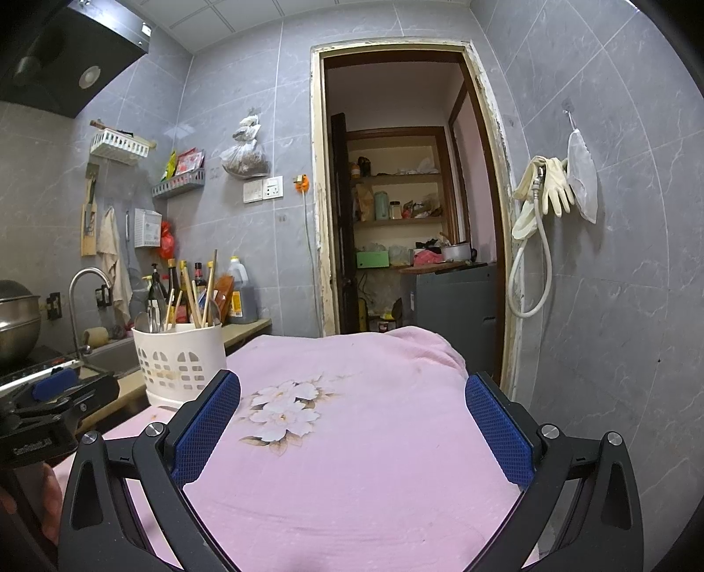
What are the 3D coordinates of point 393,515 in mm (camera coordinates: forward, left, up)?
(159, -35, -176)

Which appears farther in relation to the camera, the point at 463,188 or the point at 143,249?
the point at 463,188

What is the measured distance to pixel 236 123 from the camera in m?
0.957

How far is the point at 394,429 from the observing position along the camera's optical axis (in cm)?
28.6

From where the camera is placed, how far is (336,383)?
432 millimetres

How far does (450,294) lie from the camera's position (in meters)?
1.281

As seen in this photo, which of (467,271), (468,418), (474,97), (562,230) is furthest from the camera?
(467,271)

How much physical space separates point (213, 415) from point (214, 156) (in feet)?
4.090

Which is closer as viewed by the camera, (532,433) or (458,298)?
(532,433)

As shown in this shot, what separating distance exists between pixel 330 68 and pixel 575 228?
50.59 inches

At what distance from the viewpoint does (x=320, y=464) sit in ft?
0.770

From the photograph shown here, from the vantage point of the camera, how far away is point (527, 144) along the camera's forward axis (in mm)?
790

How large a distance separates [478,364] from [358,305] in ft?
3.113

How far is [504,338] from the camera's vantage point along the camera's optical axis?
97.2cm

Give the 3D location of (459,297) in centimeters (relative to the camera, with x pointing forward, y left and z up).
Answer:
(128.1, -55.2, -2.0)

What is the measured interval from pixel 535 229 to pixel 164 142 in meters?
1.636

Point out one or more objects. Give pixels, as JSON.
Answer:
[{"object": "grey tiled wall", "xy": [616, 308]}]

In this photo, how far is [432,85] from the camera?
159.0cm
